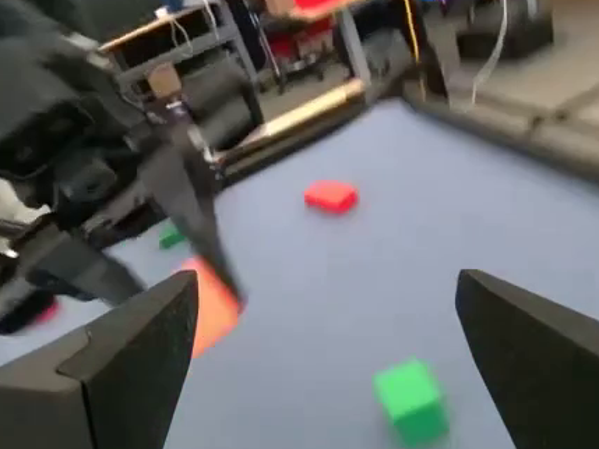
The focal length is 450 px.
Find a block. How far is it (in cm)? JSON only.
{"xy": [408, 388], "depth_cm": 25.3}
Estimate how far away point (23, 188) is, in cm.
21.4
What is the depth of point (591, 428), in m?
0.066
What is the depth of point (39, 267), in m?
0.206
